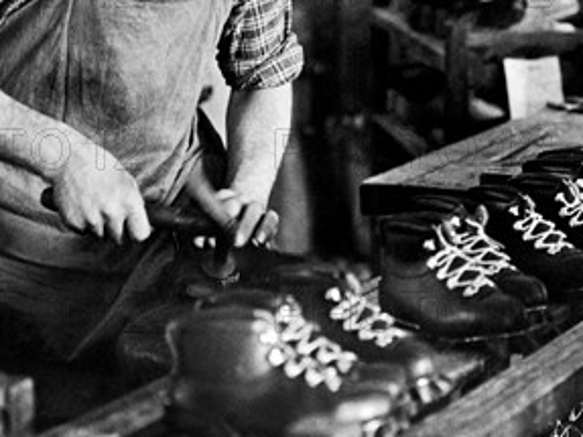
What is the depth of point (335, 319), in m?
2.252
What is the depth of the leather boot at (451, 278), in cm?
243.9
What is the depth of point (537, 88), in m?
5.197
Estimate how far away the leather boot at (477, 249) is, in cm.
252.5
